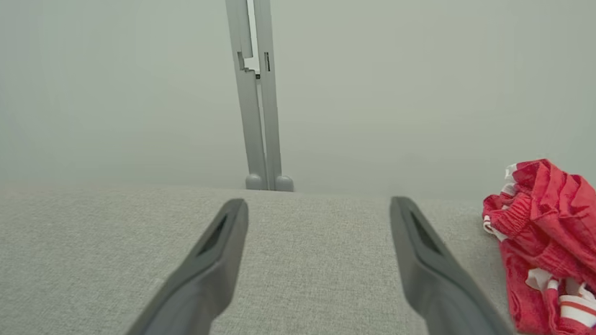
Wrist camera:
> Which is the more distant of the surface at column 44, row 298 and the surface at column 523, row 91?
the surface at column 523, row 91
> Which is the more distant of the surface at column 517, row 270 and the surface at column 330, row 169?
the surface at column 330, row 169
> Which is the more distant of the surface at column 320, row 303 and the surface at column 14, row 175?
the surface at column 14, row 175
> Give me the range from the camera to the surface at column 537, row 156. (Unit: centimetres)
about 67.6cm
